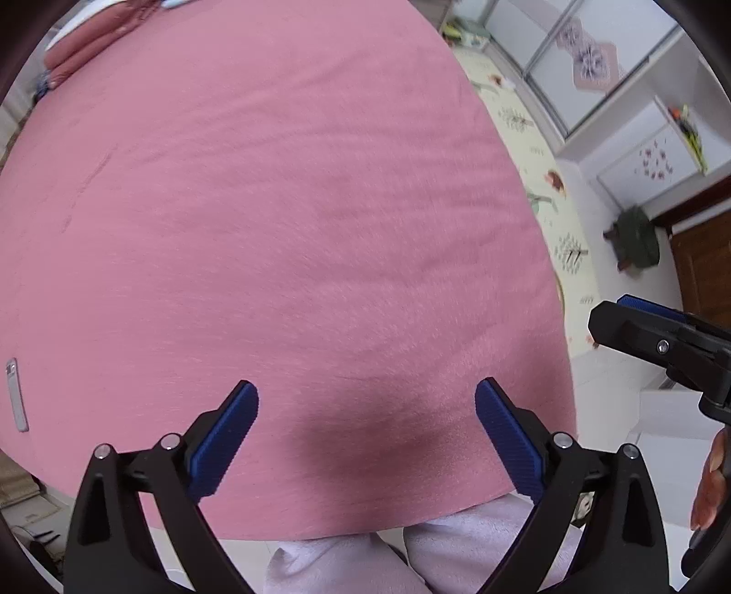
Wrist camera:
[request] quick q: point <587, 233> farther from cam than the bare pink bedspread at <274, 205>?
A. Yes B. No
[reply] A.
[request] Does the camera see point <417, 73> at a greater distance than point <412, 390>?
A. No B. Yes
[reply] B.
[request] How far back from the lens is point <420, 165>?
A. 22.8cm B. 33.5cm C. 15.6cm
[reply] B.
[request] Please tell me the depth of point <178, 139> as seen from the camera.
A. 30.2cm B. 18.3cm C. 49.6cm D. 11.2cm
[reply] A.
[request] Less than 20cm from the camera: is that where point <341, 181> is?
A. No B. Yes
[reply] A.
